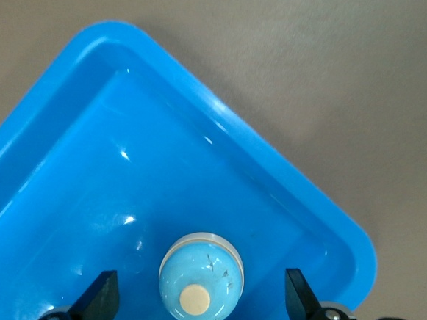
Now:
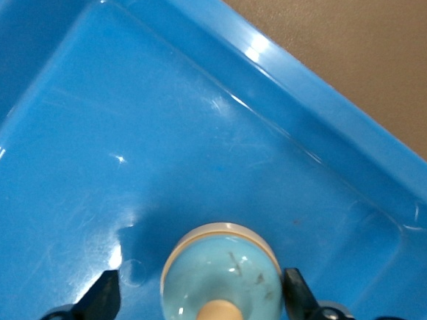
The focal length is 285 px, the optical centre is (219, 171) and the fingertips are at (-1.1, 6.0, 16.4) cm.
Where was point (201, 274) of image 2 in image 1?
[186, 267]
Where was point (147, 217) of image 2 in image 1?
[152, 224]
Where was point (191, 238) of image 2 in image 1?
[182, 242]
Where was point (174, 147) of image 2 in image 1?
[173, 177]
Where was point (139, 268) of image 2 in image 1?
[139, 260]
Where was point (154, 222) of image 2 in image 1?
[156, 227]
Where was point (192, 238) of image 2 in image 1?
[183, 242]
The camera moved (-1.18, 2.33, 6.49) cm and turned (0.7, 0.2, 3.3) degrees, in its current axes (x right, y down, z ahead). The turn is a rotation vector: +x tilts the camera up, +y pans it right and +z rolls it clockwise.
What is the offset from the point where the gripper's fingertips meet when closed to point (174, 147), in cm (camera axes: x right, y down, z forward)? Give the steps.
Same point in image 1: (173, 177)
Lens distortion: small
With the camera's turn undone = (173, 177) rotated by (-0.7, -0.2, -3.3) degrees = (172, 183)
Disparity in y = 183 - 147 = 36 px
Pixels from centre = 183 - 171 = 12 px
Depth = (focal length * move down - pixels from centre * move ahead) / disparity = (285 * 2.33 - 12 * 6.49) / 36 = (664.05 - 77.88) / 36 = 586.17 / 36 = 16.3 cm
Right of the camera = (x - centre x) * depth / focal length = (174 - 219) * 16.3 / 285 = -2.6 cm
Down from the camera = (y - centre y) * depth / focal length = (147 - 171) * 16.3 / 285 = -1.4 cm
From the fingertips = (right, down, depth) - fingertips = (-2.6, -1.4, 16.3) - (-1.1, 6.0, 16.4) = (-1.5, -7.4, -0.1) cm
Between the fingers? no
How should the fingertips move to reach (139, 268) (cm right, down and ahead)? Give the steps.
Same point in image 1: (139, 260)
Lens distortion: small
With the camera's turn undone = (139, 260) rotated by (-0.7, -0.2, -3.3) degrees = (143, 268)
Disparity in x = 143 - 139 = 4 px, too small to triangulate
Depth by eye ~ 16.3 cm
Right of the camera = (x - centre x) * depth / focal length = (139 - 219) * 16.3 / 285 = -4.6 cm
Down from the camera = (y - centre y) * depth / focal length = (268 - 171) * 16.3 / 285 = 5.5 cm
From the fingertips = (right, down, depth) - fingertips = (-4.6, 5.5, 16.3) - (-1.1, 6.0, 16.4) = (-3.5, -0.5, -0.1) cm
Between the fingers? maybe
